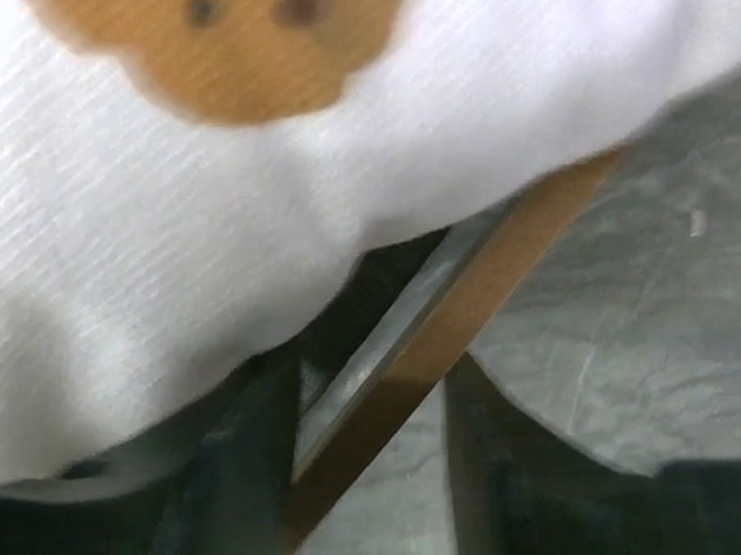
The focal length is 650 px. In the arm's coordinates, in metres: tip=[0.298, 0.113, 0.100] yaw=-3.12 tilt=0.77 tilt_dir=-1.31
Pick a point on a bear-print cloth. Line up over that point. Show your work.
Bear-print cloth: at (153, 104)
Spot straight below the gripper: (371, 352)
Error right in the image ≈ -0.013 m
Error up in the image ≈ 0.049 m
Image right, in the arm's axes = (cos(yaw), sin(yaw)) = (cos(-3.12), sin(-3.12)) = (-1.000, -0.022)
Image up, in the arm's axes = (-sin(yaw), cos(yaw)) = (0.022, -1.000)
Move = error right · image right + error up · image up = -0.013 · (-1.000, -0.022) + 0.049 · (0.022, -1.000) = (0.014, -0.049) m
Goal = tip + move = (0.298, 0.113) + (0.014, -0.049) = (0.312, 0.064) m
Length of the move = √(0.014² + (-0.049)²) = 0.051 m
Lined up already (within 0.02 m)? 0.051 ≥ 0.02, so no
